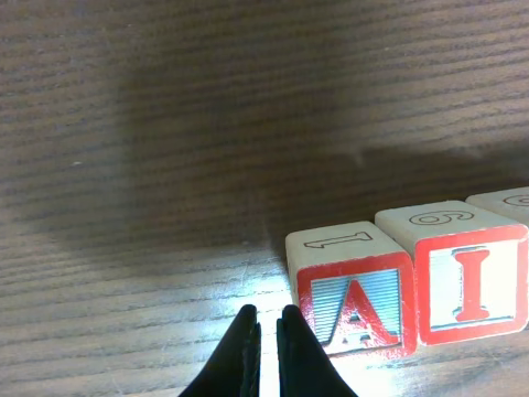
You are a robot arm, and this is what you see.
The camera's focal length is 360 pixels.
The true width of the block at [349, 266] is 30 millimeters.
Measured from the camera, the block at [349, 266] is 89 millimeters away.
